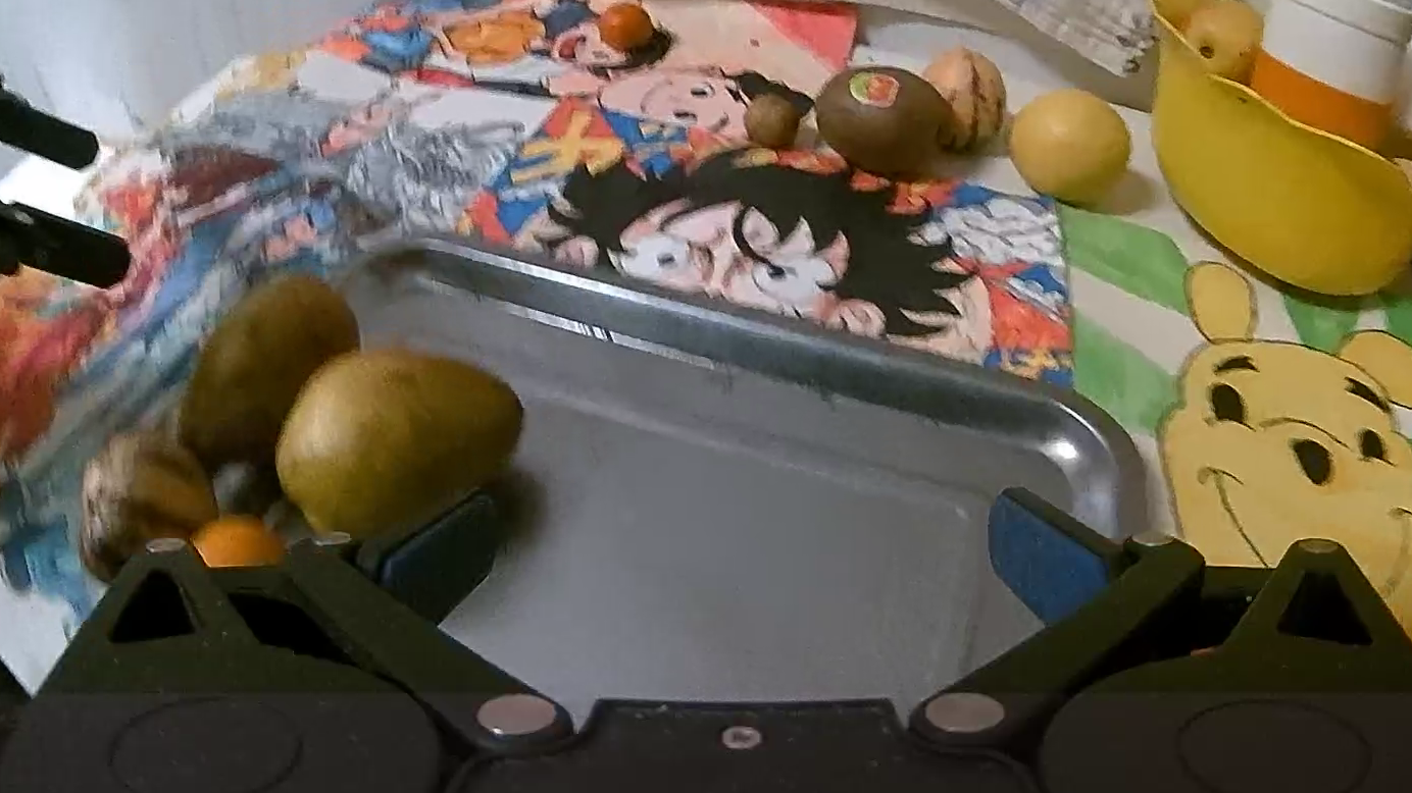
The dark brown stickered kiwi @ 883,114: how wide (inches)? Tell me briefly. 2.4in
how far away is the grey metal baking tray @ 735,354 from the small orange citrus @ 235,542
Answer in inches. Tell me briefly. ~6.8in
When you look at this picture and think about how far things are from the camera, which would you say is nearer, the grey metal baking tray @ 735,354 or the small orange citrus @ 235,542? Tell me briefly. It looks like the small orange citrus is nearer.
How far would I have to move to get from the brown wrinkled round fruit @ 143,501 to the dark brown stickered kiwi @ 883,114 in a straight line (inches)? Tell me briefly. Roughly 12.8in in a straight line.
